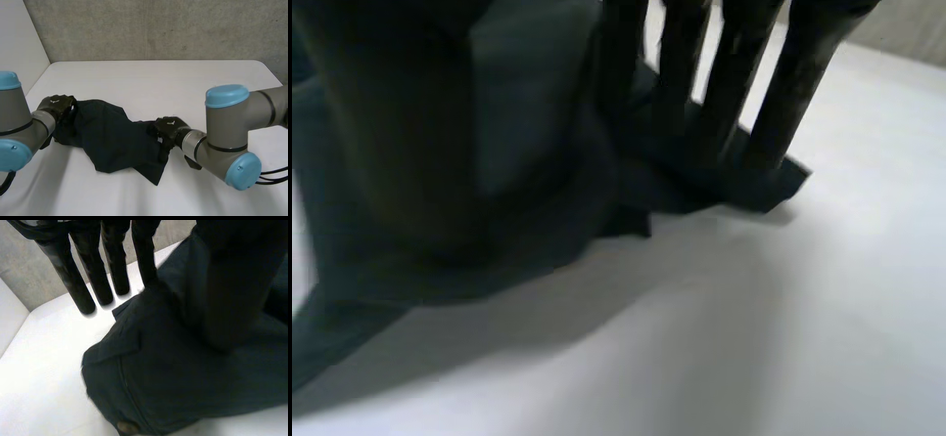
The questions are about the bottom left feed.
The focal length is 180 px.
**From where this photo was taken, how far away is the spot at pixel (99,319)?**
424mm

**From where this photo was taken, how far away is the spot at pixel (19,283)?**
574mm

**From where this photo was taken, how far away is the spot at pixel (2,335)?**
455mm

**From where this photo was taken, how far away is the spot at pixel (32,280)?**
581mm

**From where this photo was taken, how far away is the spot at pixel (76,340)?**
385mm

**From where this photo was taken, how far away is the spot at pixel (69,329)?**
427mm

